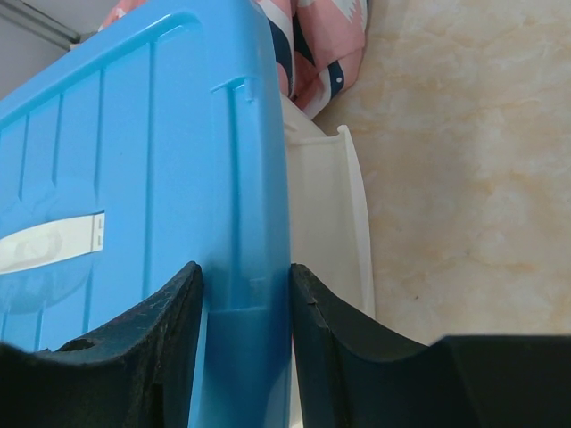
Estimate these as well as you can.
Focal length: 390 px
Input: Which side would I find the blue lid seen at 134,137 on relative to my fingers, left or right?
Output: Left
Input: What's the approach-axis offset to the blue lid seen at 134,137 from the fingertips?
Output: 72 mm
